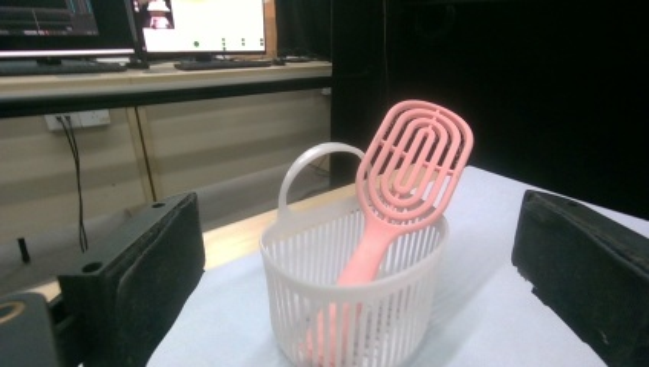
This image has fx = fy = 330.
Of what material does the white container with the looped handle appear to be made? It appears to be made of plastic.
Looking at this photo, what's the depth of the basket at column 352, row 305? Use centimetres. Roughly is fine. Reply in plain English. Roughly 18 cm.
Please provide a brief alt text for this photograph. A pink item with a slotted oval-patterned head leans in a white basket on a pale surface, with computer monitors in the background.
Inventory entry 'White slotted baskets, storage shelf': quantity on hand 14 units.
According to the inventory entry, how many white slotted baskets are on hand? The inventory entry records 14 units on hand.
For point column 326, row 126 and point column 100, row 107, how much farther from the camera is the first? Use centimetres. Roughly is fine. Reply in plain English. Roughly 99 cm.
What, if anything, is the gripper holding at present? The gripper is not holding anything.
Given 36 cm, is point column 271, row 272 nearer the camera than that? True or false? true
